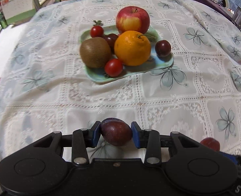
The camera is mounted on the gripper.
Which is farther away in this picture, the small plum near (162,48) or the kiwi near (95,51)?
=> The small plum
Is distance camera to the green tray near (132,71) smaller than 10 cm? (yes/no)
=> No
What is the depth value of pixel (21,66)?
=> 24.2 cm
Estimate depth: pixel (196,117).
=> 19.8 cm
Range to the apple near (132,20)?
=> 20.8 cm
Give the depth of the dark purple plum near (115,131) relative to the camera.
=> 12.6 cm
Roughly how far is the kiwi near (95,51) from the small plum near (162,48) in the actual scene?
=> 13.9 cm
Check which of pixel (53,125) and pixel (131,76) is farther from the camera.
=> Pixel (131,76)
